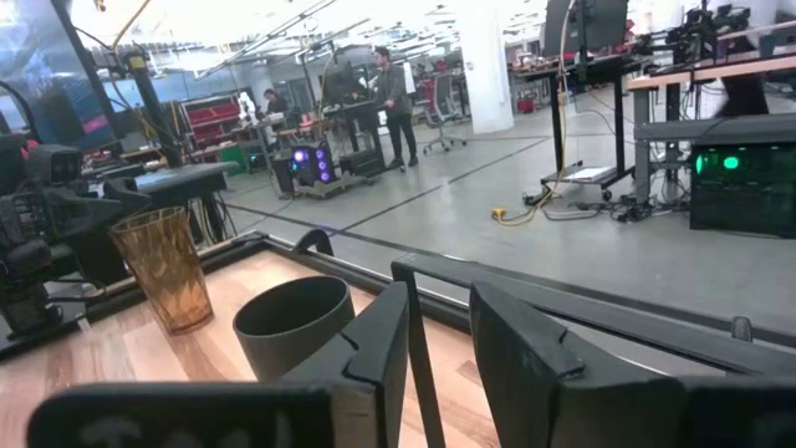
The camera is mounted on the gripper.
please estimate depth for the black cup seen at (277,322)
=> 30.0 cm
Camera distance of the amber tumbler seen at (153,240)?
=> 49.4 cm
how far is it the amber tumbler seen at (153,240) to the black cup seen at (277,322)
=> 29.3 cm
